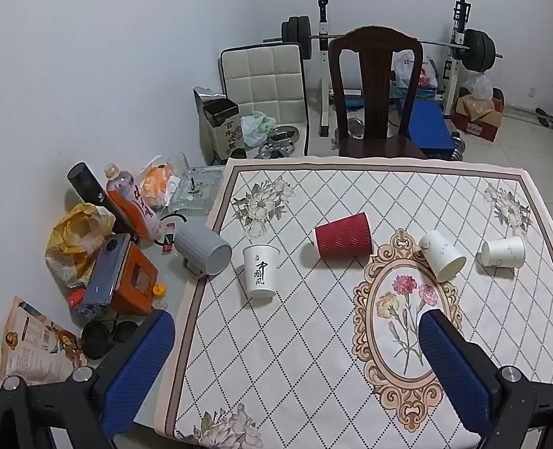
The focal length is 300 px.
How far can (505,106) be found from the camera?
6.472ft

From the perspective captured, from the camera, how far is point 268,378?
459 mm

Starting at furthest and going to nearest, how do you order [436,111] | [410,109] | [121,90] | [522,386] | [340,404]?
[436,111] → [410,109] → [121,90] → [340,404] → [522,386]

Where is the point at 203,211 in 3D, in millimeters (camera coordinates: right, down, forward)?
(-181, -31, 723)

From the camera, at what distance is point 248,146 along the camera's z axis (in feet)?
4.268

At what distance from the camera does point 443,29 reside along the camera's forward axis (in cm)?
162.7

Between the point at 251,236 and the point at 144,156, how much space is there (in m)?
0.458

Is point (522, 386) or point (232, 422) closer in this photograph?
point (522, 386)

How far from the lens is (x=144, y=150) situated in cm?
82.4

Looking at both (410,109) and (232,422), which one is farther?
(410,109)

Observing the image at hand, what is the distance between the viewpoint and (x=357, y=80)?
2.175m

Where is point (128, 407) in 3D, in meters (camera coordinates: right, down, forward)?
(-0.051, 0.061, 0.076)

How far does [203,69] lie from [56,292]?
1.064 meters

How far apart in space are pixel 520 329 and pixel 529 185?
45.8 centimetres

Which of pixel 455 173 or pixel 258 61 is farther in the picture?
pixel 258 61

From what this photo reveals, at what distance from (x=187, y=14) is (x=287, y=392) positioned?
129.1 cm

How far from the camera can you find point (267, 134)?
1.349 meters

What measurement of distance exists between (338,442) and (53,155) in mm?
767

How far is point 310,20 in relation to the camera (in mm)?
1803

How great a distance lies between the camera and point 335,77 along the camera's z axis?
3.706ft

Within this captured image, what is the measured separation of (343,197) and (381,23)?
1.875 meters

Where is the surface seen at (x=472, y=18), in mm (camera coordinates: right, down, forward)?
(1467, -1598, 1467)

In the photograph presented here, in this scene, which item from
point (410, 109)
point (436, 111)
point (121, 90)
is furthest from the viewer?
point (436, 111)
